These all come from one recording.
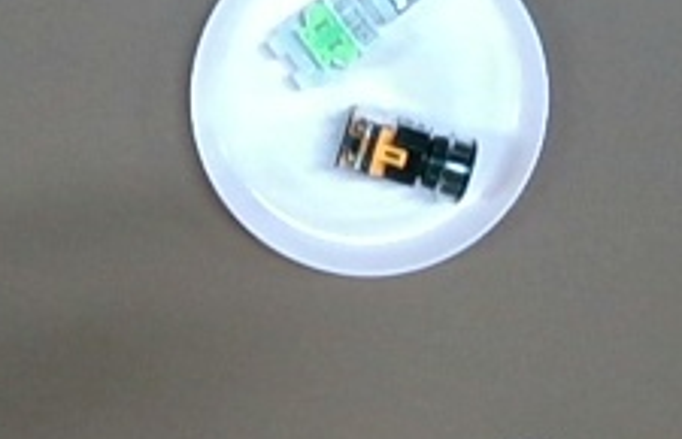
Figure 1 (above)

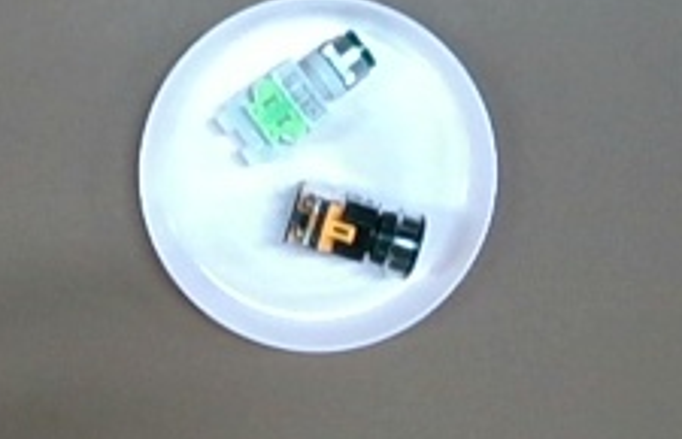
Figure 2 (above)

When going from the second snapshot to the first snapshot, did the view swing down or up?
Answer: Down.
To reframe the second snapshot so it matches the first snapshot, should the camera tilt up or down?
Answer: Down.
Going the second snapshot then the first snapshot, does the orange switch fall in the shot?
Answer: No.
